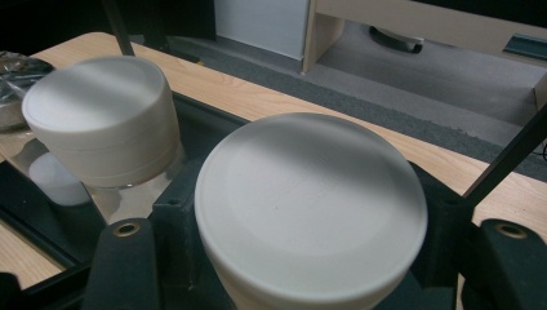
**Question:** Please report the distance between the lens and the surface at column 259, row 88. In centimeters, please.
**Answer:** 41.5 centimeters

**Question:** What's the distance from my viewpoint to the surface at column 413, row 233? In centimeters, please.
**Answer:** 6.6 centimeters

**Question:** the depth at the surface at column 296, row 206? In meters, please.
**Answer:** 0.071 meters

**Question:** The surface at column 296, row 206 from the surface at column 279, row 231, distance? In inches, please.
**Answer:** 0.3 inches

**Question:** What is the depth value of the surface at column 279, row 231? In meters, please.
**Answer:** 0.066 meters

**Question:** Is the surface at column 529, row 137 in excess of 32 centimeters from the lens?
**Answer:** no

